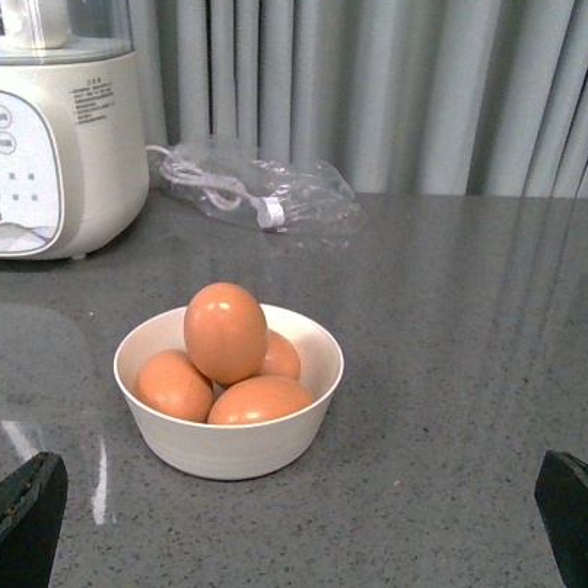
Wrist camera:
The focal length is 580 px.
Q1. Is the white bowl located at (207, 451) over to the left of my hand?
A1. yes

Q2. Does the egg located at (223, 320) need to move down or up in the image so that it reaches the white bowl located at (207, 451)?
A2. down

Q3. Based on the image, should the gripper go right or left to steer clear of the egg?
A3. right

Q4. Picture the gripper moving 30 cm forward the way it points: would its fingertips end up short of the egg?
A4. no

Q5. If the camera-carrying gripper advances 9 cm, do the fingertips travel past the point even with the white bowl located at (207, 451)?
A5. no

